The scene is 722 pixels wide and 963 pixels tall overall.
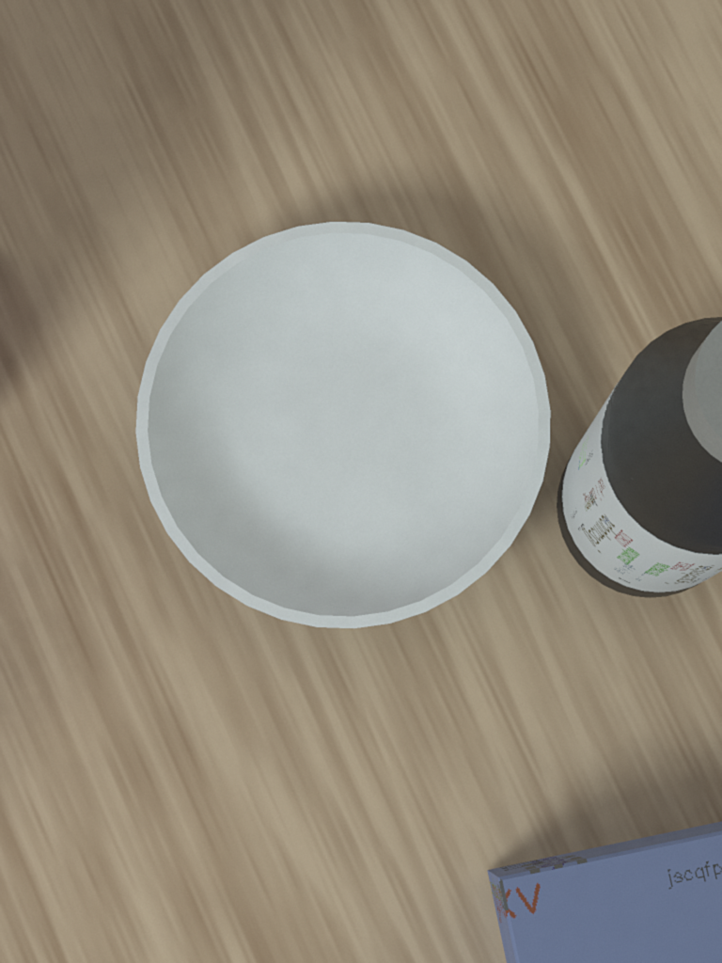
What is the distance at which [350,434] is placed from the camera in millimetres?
479

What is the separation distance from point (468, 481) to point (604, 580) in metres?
0.043

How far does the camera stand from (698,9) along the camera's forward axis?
0.503 meters

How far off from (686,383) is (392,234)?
14.7 cm

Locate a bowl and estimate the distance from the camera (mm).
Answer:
(343, 425), 479 mm

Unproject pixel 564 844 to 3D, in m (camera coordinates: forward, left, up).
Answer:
(0.465, -0.052, -0.093)

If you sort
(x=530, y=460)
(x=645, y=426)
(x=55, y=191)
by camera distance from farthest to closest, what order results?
(x=55, y=191)
(x=530, y=460)
(x=645, y=426)

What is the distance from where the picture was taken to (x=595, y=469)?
0.402 m

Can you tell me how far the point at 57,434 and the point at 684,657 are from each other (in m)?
0.176

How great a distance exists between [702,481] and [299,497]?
14.7 centimetres

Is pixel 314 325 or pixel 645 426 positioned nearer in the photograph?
pixel 645 426

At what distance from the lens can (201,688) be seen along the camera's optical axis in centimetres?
47.2

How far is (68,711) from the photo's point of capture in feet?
1.545

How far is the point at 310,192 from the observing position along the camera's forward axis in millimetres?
494

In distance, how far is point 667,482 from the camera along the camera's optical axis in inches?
14.28

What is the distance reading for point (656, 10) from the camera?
0.503 meters

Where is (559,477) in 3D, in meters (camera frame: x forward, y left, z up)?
(0.481, -0.053, 0.001)

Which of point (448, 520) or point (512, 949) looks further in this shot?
point (448, 520)
